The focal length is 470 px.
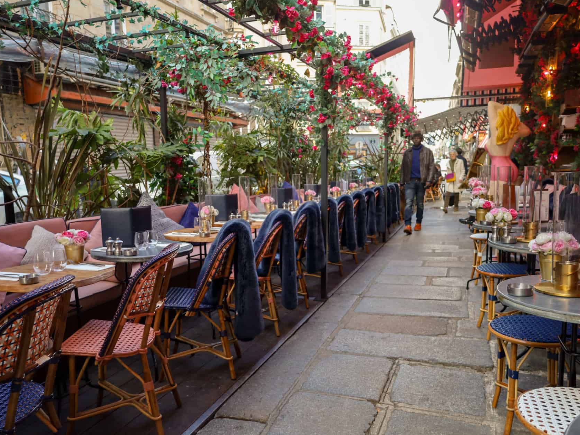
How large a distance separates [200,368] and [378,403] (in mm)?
1088

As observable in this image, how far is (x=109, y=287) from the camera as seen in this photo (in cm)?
330

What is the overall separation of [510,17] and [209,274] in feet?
23.0

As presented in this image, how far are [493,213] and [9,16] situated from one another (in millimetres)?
4200

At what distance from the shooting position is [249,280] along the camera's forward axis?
2.74 meters

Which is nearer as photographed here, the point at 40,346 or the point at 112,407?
the point at 40,346

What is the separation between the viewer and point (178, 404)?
233 centimetres

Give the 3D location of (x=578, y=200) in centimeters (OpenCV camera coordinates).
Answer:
(108, -6, 181)

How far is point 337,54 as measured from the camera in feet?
13.7

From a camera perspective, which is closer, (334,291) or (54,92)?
(334,291)

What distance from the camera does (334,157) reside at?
9294 millimetres

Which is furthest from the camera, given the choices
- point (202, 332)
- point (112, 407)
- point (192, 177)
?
point (192, 177)

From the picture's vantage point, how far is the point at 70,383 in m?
2.09

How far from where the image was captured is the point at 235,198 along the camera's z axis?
4.45m

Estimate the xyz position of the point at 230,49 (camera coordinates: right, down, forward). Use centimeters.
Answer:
(-66, -184, 516)

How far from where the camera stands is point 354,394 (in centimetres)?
244

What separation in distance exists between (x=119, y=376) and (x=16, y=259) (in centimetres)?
98

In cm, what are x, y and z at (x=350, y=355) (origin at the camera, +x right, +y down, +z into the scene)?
(38, 86, 296)

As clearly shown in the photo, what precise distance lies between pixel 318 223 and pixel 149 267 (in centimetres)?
222

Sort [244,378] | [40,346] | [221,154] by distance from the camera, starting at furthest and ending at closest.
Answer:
[221,154] → [244,378] → [40,346]

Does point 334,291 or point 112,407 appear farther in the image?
point 334,291

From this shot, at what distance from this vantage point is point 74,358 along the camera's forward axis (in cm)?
212

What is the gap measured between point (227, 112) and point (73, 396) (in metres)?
7.16
